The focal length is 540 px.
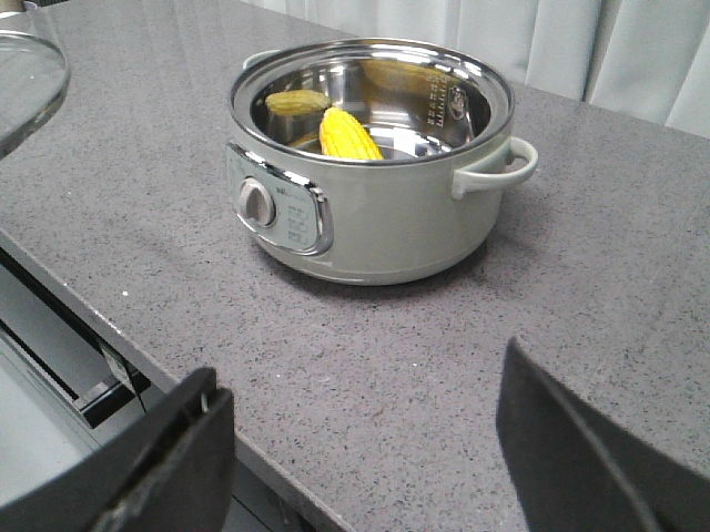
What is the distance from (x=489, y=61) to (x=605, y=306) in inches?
18.61

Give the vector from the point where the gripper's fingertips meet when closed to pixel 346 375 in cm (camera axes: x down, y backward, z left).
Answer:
(5.8, -28.7, 0.7)

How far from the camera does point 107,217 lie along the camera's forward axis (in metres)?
0.55

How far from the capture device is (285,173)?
1.298 ft

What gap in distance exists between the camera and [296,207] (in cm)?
40.4

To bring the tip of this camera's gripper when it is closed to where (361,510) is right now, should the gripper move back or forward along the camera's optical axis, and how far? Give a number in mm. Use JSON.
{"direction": "forward", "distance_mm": 213}

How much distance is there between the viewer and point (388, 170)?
1.232ft

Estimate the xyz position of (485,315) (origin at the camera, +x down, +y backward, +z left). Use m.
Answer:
(0.051, -0.449, -0.110)

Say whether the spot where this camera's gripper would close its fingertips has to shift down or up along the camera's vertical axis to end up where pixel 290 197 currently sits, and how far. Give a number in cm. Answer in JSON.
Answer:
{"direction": "up", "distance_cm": 7.3}

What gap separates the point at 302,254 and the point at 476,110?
21.0cm

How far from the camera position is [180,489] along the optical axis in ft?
0.29

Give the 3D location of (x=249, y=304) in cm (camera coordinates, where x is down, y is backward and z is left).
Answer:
(4.3, -45.8, 8.6)

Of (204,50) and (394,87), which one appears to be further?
(204,50)

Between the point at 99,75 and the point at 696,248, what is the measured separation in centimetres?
79.5

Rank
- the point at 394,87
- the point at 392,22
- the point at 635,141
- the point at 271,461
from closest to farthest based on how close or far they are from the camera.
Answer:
1. the point at 271,461
2. the point at 394,87
3. the point at 635,141
4. the point at 392,22

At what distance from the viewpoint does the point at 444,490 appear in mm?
338

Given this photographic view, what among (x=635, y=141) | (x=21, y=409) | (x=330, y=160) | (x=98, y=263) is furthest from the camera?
(x=21, y=409)

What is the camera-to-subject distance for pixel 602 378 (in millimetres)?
402

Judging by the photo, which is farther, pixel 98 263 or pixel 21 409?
pixel 21 409

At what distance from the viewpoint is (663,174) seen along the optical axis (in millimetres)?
611

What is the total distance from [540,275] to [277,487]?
0.28 meters

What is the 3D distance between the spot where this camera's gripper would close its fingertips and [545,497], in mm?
39

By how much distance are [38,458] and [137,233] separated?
95.0cm

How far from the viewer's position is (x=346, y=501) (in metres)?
0.33

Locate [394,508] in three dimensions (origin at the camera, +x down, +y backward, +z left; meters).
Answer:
(0.153, -0.330, -0.026)

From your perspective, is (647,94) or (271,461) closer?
(271,461)

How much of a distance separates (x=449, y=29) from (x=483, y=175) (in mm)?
518
